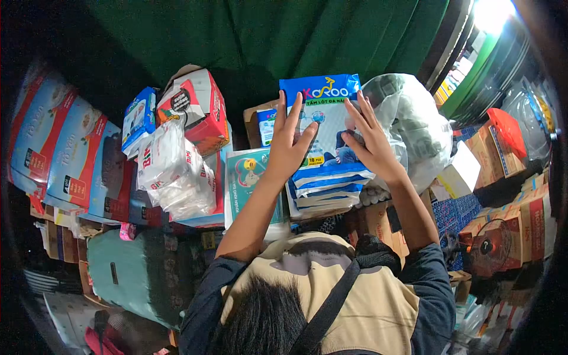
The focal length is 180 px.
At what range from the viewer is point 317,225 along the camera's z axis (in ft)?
4.40

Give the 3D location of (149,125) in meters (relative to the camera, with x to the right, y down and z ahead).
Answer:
(-0.464, -0.170, 0.467)

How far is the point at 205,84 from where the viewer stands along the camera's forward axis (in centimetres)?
54.6

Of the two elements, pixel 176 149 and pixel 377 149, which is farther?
pixel 176 149

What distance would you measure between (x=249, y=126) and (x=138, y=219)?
2.631 ft

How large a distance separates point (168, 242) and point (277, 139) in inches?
37.92

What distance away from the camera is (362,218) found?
93.8 centimetres

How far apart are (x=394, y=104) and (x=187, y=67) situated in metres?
0.76

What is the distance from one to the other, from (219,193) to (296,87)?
0.49 meters

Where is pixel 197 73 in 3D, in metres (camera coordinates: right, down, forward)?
(-0.345, -0.397, 0.562)

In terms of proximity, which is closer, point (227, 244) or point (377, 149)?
point (377, 149)

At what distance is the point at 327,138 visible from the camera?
322 mm

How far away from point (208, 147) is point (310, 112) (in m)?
0.47

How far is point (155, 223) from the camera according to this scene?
0.80m

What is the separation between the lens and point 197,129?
1.794 ft

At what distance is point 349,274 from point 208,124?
583mm

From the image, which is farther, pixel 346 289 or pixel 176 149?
pixel 176 149

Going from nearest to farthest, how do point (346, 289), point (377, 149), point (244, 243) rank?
point (346, 289), point (377, 149), point (244, 243)

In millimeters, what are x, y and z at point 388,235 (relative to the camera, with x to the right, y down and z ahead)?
(559, 324, 851)

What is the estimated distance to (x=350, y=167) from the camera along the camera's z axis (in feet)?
1.09

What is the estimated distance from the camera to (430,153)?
50.4cm

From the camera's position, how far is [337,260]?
0.973 ft

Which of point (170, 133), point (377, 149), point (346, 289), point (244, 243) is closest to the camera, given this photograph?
point (346, 289)
